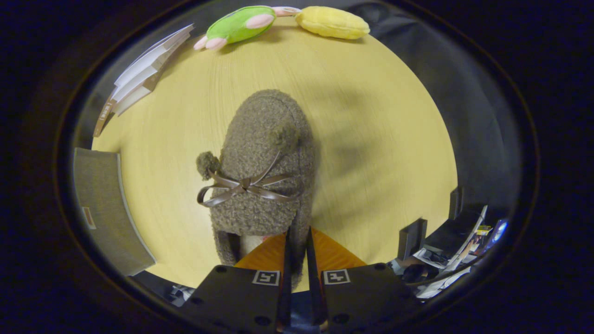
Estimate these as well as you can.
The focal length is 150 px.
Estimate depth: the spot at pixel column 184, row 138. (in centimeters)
Approximately 16.4 centimeters.

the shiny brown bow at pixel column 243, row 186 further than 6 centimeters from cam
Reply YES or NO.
YES

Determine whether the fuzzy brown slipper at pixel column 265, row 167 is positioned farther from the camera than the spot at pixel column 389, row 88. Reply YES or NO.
NO

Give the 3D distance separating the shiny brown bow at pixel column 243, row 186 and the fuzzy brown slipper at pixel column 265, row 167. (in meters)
Best guess: 0.019 meters.

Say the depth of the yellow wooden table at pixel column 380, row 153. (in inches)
Estimated at 7.2 inches.

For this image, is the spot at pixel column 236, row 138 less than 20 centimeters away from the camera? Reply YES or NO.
YES

